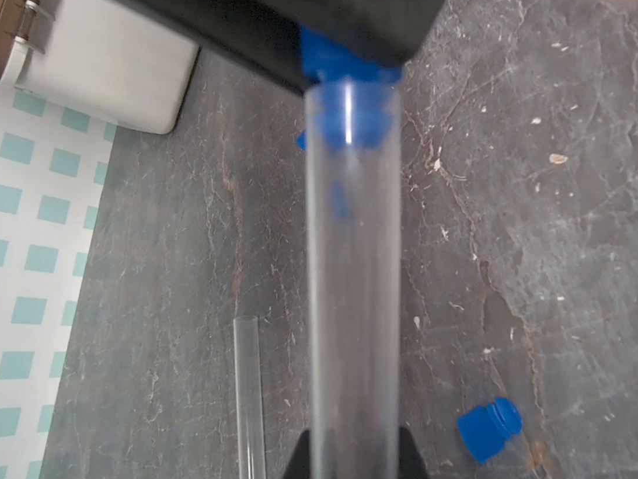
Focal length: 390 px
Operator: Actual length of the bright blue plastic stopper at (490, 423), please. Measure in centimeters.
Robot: around 2.2 centimeters
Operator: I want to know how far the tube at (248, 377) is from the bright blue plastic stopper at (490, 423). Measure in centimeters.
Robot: around 15.8 centimeters
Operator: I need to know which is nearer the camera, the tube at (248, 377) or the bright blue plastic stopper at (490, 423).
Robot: the bright blue plastic stopper
